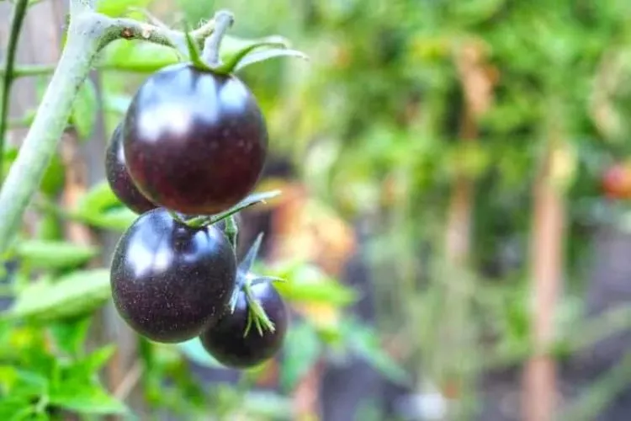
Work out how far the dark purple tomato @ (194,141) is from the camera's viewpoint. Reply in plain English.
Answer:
The dark purple tomato @ (194,141) has a depth from the camera of 298 mm.
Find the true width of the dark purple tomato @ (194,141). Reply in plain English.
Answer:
The span of the dark purple tomato @ (194,141) from edge to edge is 39 mm.
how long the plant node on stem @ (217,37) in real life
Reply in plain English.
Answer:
The actual length of the plant node on stem @ (217,37) is close to 15 mm.
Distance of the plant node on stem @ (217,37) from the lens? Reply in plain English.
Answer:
Measured from the camera, the plant node on stem @ (217,37) is 312 mm away.
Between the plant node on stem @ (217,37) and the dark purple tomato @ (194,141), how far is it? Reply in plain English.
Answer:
From the dark purple tomato @ (194,141) to the plant node on stem @ (217,37) it is 32 mm.
